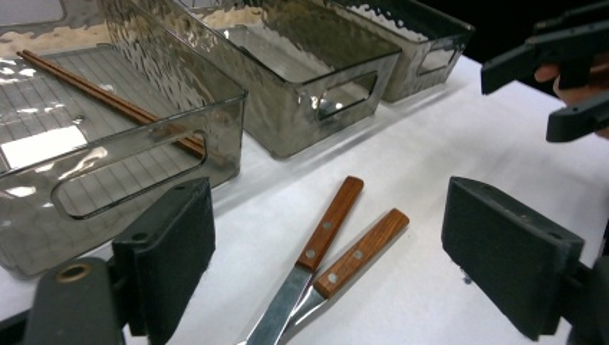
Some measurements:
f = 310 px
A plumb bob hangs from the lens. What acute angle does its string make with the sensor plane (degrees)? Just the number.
44
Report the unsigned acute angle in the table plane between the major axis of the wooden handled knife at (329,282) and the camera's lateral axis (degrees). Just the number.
45
